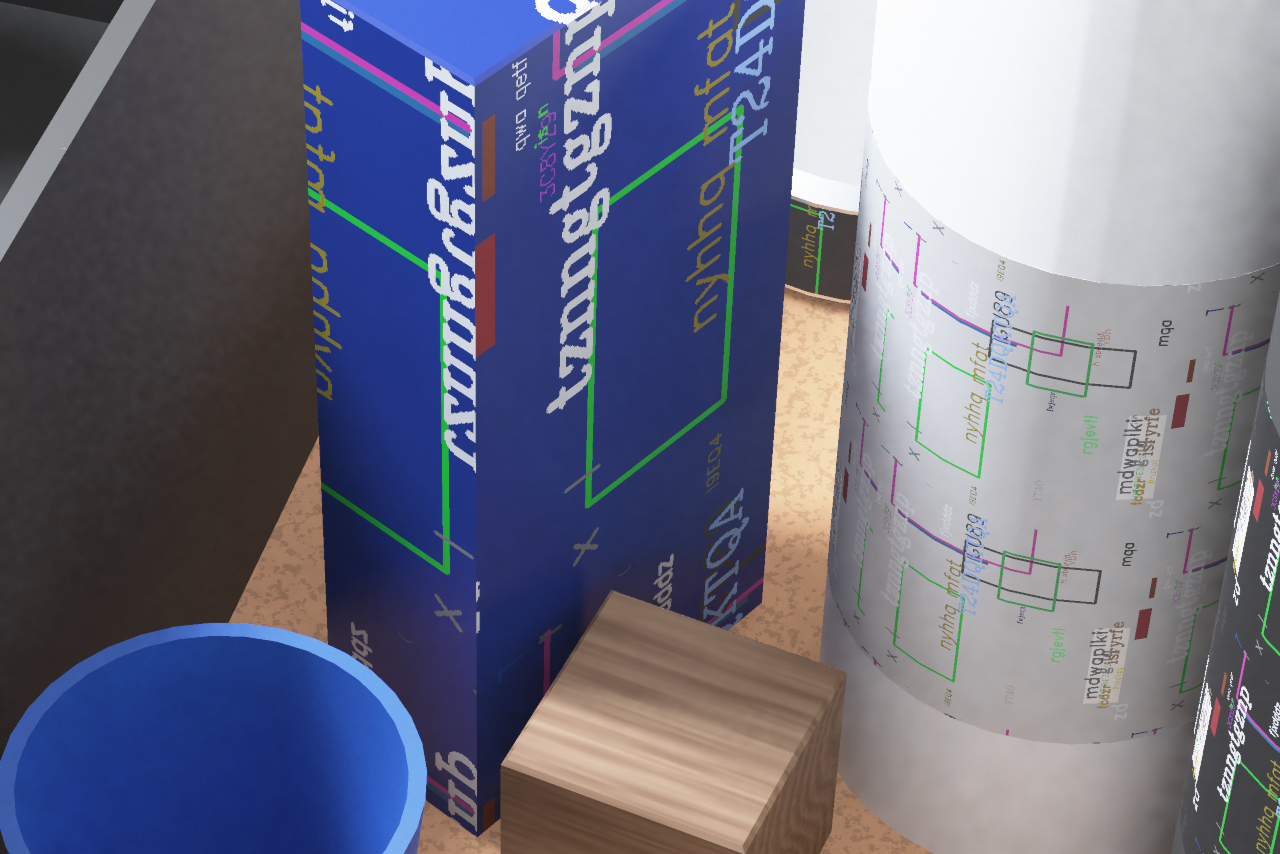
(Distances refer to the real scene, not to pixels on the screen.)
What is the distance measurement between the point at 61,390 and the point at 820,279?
0.796 ft

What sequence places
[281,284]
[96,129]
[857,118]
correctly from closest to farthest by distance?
[96,129], [281,284], [857,118]

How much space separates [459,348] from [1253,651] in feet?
0.47

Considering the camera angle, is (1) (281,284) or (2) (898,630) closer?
(2) (898,630)

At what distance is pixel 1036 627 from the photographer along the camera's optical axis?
700 millimetres

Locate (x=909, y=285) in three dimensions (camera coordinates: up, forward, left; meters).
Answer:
(0.024, 0.666, -0.046)

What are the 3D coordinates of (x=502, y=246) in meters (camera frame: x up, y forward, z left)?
(0.030, 0.650, 0.023)

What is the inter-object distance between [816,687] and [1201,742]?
0.07m

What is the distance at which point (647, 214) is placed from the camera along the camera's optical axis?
0.68 meters

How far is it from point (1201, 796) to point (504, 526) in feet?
0.44

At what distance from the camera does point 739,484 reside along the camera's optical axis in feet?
2.50

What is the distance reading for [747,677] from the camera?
0.72m

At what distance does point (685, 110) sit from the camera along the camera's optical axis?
0.67 meters

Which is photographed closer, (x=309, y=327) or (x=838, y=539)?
(x=838, y=539)

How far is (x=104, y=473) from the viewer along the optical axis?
0.69m

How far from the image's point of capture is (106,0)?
0.92 meters

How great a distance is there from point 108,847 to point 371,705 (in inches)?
2.32

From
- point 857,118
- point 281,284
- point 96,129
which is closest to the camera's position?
point 96,129

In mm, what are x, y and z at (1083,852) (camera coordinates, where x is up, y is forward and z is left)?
(-81, 743, -85)

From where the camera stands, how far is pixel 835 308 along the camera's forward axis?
86.2 cm

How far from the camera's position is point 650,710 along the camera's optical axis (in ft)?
2.34

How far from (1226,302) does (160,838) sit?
208 millimetres
